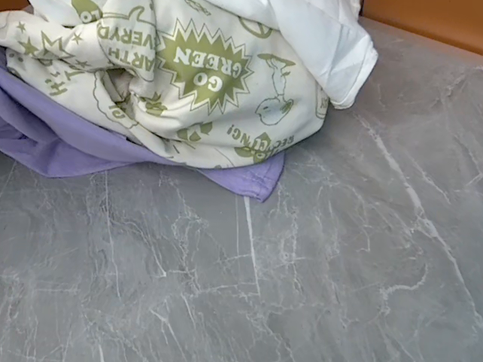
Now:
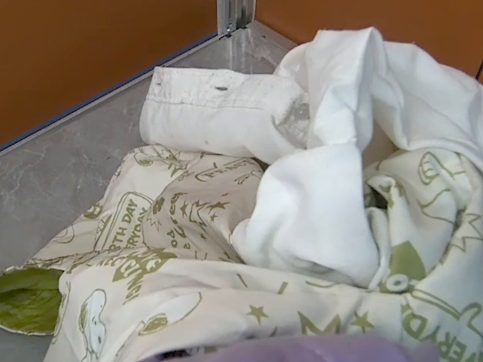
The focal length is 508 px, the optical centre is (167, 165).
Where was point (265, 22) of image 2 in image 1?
out of view
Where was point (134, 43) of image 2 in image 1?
out of view
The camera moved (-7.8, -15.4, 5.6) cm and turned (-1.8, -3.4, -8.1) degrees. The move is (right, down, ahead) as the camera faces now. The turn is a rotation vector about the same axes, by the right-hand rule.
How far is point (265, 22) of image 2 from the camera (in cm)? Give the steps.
Same point in image 1: out of view, so can't triangulate
Depth by eye: about 74.3 cm
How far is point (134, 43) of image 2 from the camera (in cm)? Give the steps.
Same point in image 1: out of view, so can't triangulate
Depth by eye: about 68.3 cm
